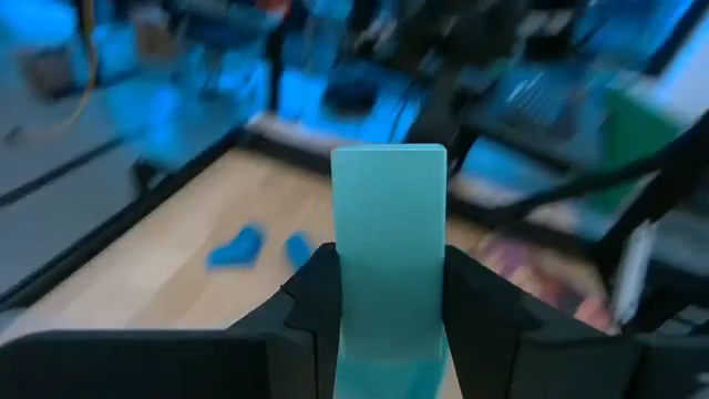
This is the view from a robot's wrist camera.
Q: What's the distance from my viewpoint to the surface at (61, 171)?
A: 1861 mm
Q: Camera distance of the surface at (8, 216)?
A: 1568 mm
Q: What's the distance between the surface at (438, 200) and the surface at (135, 176)?
A: 611 mm
Q: What's the length of the vector from the surface at (566, 224) to the surface at (614, 111)?
A: 2546 mm
Q: is the surface at (614, 111) closer than 1000 mm to the camera
A: No
Q: Distance, the surface at (61, 171) to the surface at (309, 370)?
A: 2381 mm
Q: Which object has the greater depth, the surface at (438, 200) or the surface at (309, 370)?
A: The surface at (438, 200)
